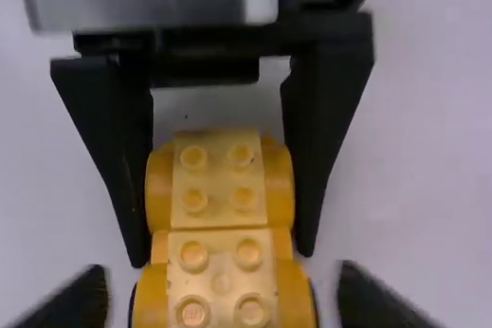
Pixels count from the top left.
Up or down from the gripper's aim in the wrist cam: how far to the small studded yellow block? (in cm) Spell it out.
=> One centimetre down.
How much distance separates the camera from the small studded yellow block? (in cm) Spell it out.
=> Ten centimetres.
